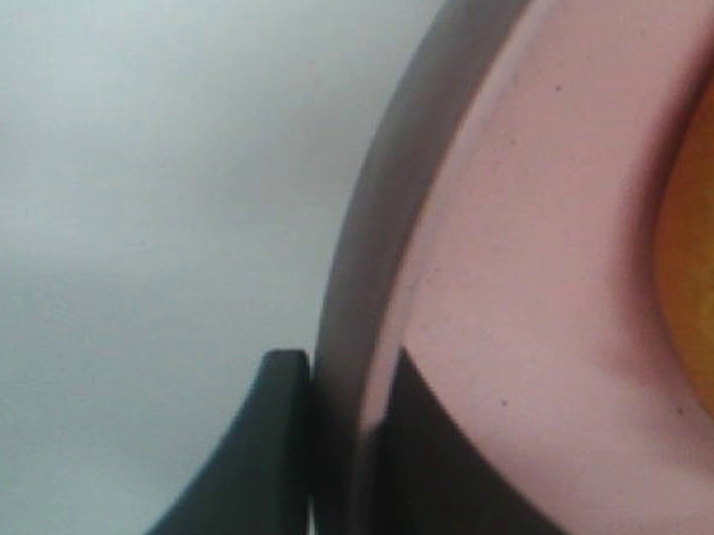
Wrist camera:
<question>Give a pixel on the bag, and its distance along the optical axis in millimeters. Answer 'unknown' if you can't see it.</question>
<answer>unknown</answer>
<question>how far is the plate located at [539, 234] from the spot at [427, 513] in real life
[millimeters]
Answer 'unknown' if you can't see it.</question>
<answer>It's about 62mm.</answer>
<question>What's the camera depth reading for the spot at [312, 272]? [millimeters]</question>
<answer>Maybe 248mm.</answer>
